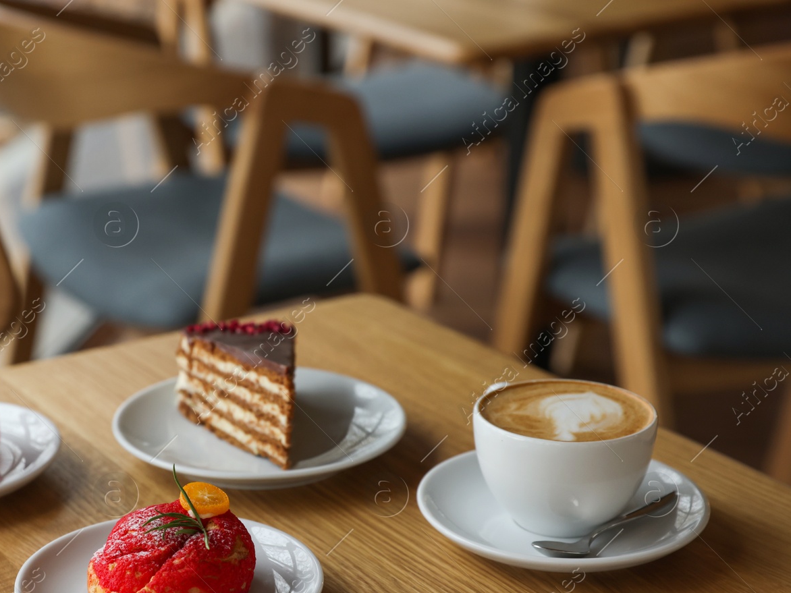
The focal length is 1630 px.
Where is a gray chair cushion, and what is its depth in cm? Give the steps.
Position in the image: (175, 249)
Edge pixels: (29, 243), (411, 259)
Apparent size = √((411 - 29)² + (259 - 243)²) = 382 px
True size ≈ 44.6 cm
Distance = focal length · true size / apparent size = 1630 · 44.6 / 382 = 190.3 cm
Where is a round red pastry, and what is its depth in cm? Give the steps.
Position in the image: (169, 568)
Edge pixels: (87, 581), (254, 557)
Apparent size = √((254 - 87)² + (581 - 557)²) = 169 px
True size ≈ 8.2 cm
Distance = focal length · true size / apparent size = 1630 · 8.2 / 169 = 79.1 cm
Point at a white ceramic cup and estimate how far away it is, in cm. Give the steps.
Position in the image: (561, 474)
Edge pixels: (481, 467), (643, 478)
Apparent size = √((643 - 481)² + (478 - 467)²) = 162 px
True size ≈ 8.5 cm
Distance = focal length · true size / apparent size = 1630 · 8.5 / 162 = 85.5 cm
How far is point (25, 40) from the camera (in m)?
1.824
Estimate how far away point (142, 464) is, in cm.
98.4
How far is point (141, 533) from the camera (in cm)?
81.0
